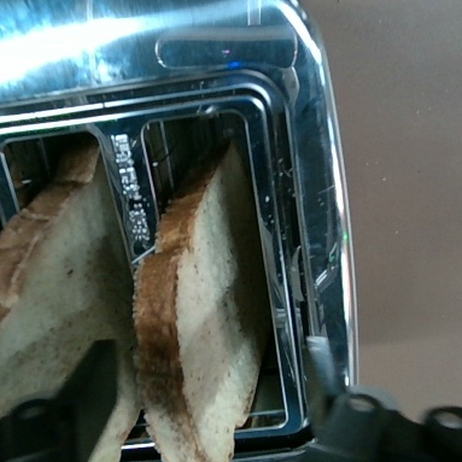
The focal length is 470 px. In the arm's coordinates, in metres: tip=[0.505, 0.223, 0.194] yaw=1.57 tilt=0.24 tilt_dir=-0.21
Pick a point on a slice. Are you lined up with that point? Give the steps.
Slice: at (202, 310)
Going straight down, the gripper lands at: (212, 359)
Offset right in the image: about -0.002 m
Offset up in the image: about 0.020 m
Image right, in the arm's axes = (cos(yaw), sin(yaw)) = (cos(1.57), sin(1.57)) = (0.001, 1.000)
Image up, in the arm's axes = (-sin(yaw), cos(yaw)) = (-1.000, 0.001)
Move = offset right * image right + offset up * image up = -0.002 * (0.001, 1.000) + 0.020 * (-1.000, 0.001) = (-0.020, -0.002) m
Target = tip + move = (0.505, 0.223) + (-0.020, -0.002) = (0.485, 0.221) m
Distance to move = sqrt((-0.020)^2 + (-0.002)^2) = 0.02010 m
Lined up (within 0.02 m)? 0.02010 >= 0.02, so no
